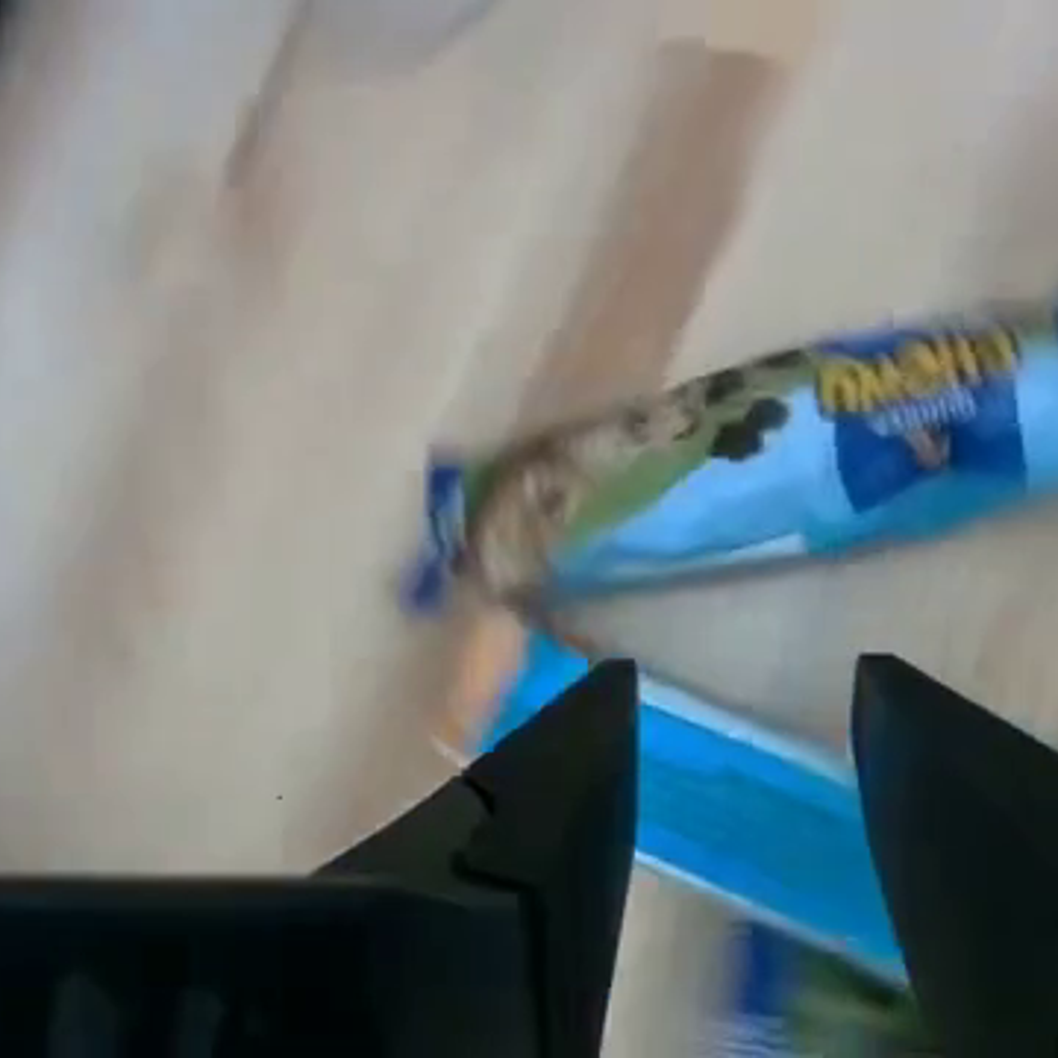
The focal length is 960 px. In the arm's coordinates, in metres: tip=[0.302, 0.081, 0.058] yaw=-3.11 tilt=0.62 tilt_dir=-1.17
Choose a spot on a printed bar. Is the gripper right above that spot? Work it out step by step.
Printed bar: at (806, 454)
Going straight down, the gripper lands at: (816, 720)
Offset right in the image: about 0.003 m
Offset up in the image: about 0.041 m
Image right, in the arm's axes = (cos(yaw), sin(yaw)) = (cos(-3.11), sin(-3.11)) = (-1.000, -0.032)
Image up, in the arm's axes = (-sin(yaw), cos(yaw)) = (0.032, -1.000)
Move = offset right * image right + offset up * image up = 0.003 * (-1.000, -0.032) + 0.041 * (0.032, -1.000) = (-0.002, -0.041) m
Target = tip + move = (0.302, 0.081) + (-0.002, -0.041) = (0.300, 0.040) m
Length of the move = sqrt((-0.002)^2 + (-0.041)^2) = 0.041 m
Lined up (within 0.02 m)? 0.041 >= 0.02, so no
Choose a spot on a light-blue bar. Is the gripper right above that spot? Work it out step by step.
Light-blue bar: at (733, 839)
Going straight down, the gripper lands at: (816, 720)
Offset right in the image: about -0.011 m
Offset up in the image: about -0.019 m
Image right, in the arm's axes = (cos(yaw), sin(yaw)) = (cos(-3.11), sin(-3.11)) = (-1.000, -0.032)
Image up, in the arm's axes = (-sin(yaw), cos(yaw)) = (0.032, -1.000)
Move = offset right * image right + offset up * image up = -0.011 * (-1.000, -0.032) + (-0.019) * (0.032, -1.000) = (0.010, 0.019) m
Target = tip + move = (0.302, 0.081) + (0.010, 0.019) = (0.312, 0.100) m
Length of the move = sqrt(0.010^2 + 0.019^2) = 0.021 m
Lined up (within 0.02 m)? 0.021 >= 0.02, so no
